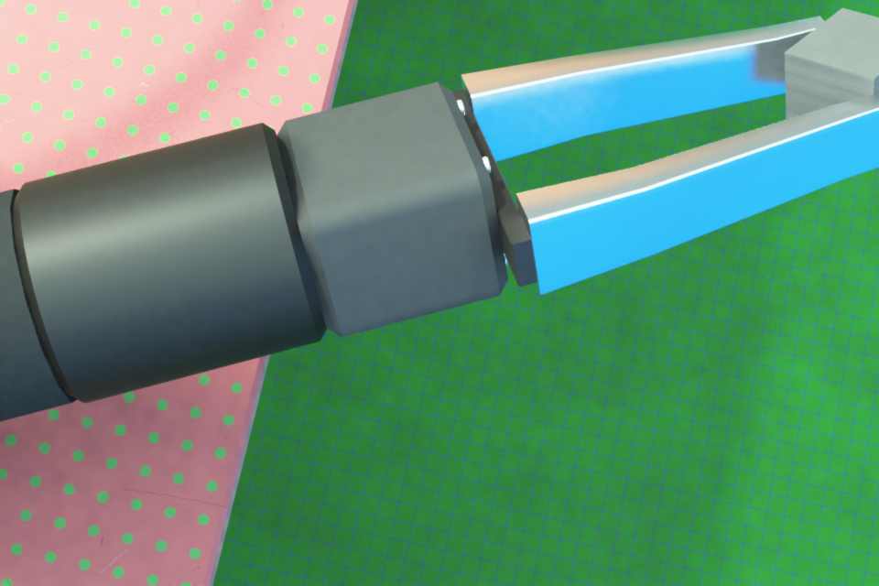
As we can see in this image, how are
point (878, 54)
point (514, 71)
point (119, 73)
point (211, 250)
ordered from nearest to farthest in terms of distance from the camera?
point (211, 250) < point (878, 54) < point (514, 71) < point (119, 73)

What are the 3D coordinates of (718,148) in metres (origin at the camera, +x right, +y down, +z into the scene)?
(0.079, -0.041, 0.430)

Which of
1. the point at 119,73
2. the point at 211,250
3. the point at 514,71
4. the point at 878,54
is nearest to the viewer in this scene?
the point at 211,250

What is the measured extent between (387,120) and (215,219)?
6.4cm

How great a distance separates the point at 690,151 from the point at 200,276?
0.14 metres

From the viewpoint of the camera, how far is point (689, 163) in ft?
1.40

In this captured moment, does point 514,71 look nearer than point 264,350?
No

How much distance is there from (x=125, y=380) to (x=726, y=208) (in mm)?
180

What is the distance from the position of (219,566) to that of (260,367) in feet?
2.03

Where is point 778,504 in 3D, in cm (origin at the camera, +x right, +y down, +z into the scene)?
(26.4, 16.4, 117.6)

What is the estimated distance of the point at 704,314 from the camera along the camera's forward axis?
1200 mm

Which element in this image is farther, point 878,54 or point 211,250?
point 878,54

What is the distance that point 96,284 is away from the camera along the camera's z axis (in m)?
0.41

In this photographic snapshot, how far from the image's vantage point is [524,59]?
48.33 inches

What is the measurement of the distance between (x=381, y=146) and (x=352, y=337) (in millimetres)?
737

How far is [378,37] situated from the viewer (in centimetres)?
121.9

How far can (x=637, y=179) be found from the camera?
42.3 centimetres

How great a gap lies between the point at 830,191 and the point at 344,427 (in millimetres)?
439

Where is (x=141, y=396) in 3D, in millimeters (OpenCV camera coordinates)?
(-106, 37, 536)

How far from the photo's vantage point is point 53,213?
16.58 inches

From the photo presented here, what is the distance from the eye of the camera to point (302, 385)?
1.16m

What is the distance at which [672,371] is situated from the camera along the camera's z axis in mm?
1188
